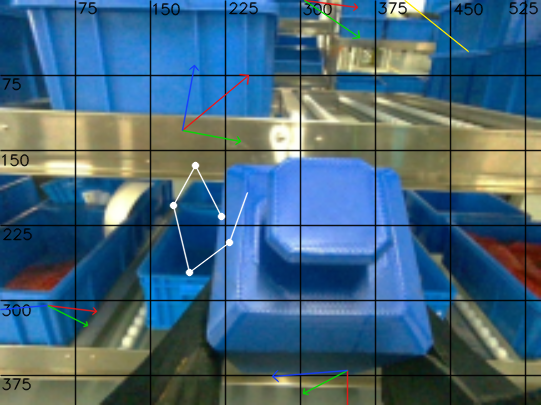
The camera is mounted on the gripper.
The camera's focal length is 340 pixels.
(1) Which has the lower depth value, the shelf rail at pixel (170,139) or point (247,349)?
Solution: Point (247,349)
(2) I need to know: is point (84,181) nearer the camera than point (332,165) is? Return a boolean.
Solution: False
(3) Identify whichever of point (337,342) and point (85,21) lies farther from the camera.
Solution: Point (85,21)
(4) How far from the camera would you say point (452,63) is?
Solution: Roughly 1.151 meters
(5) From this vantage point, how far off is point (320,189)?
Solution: Roughly 0.067 meters
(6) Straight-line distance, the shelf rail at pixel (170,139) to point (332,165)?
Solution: Roughly 0.465 meters
